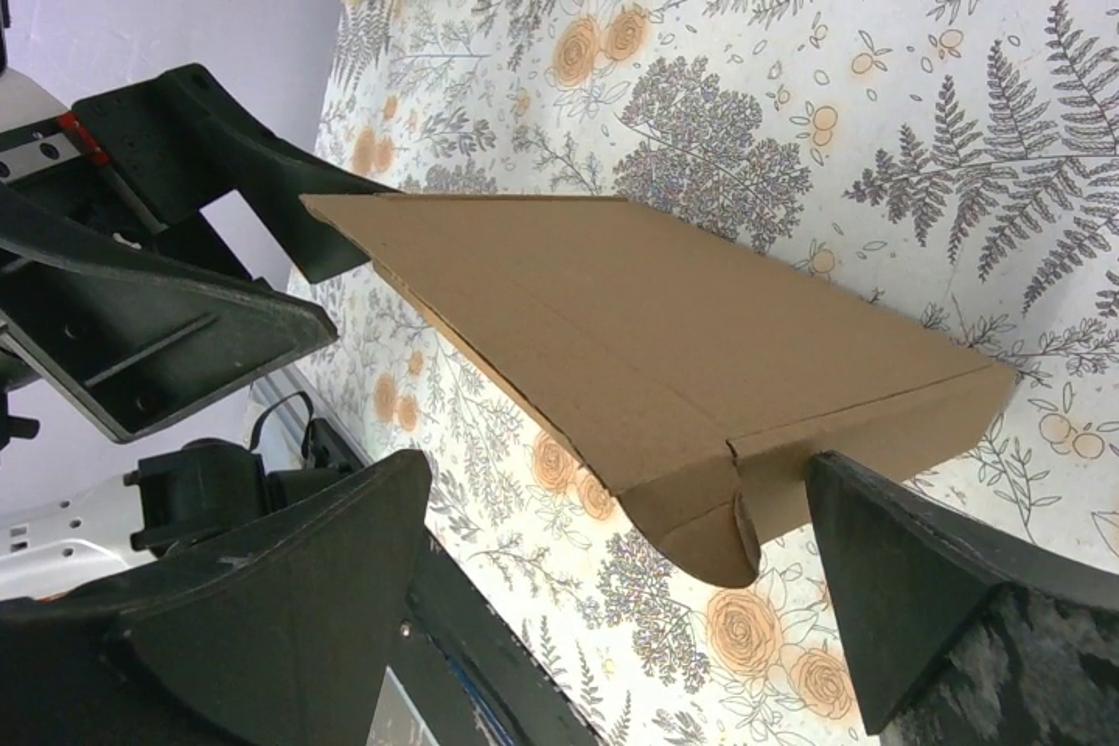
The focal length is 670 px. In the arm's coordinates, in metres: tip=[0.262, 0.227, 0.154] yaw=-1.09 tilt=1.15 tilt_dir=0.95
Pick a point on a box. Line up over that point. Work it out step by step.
Box: pixel (703, 369)
Going straight down, the gripper lands at: (898, 449)
Error right in the picture ≈ -0.001 m
Error up in the picture ≈ 0.023 m
Picture right, in the arm's axes = (cos(yaw), sin(yaw)) = (cos(-1.09), sin(-1.09)) = (0.462, -0.887)
Picture up, in the arm's axes = (-sin(yaw), cos(yaw)) = (0.887, 0.462)
Move = error right × picture right + error up × picture up = -0.001 × (0.462, -0.887) + 0.023 × (0.887, 0.462) = (0.020, 0.012) m
Goal = tip + move = (0.262, 0.227) + (0.020, 0.012) = (0.282, 0.239) m
Distance to move = √(0.020² + 0.012²) = 0.023 m
Lined up before moving (within 0.02 m)? 0.023 ≥ 0.02, so no
